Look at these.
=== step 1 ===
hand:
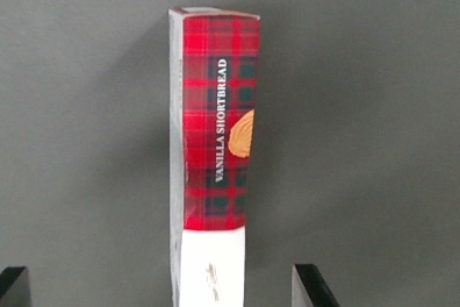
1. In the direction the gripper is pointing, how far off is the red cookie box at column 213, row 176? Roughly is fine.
About 4 inches.
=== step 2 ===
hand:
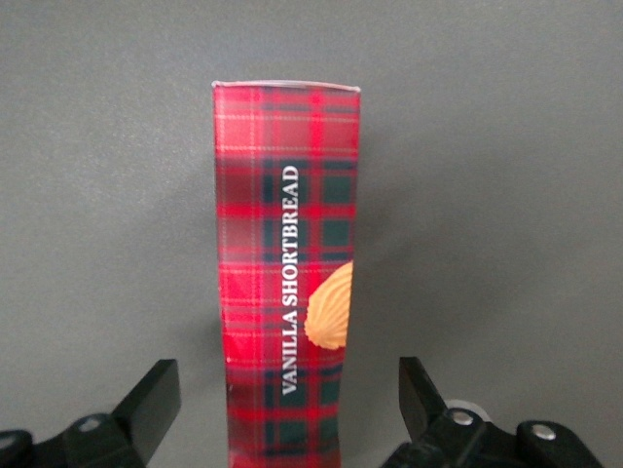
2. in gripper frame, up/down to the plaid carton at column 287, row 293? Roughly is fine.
2 inches up.
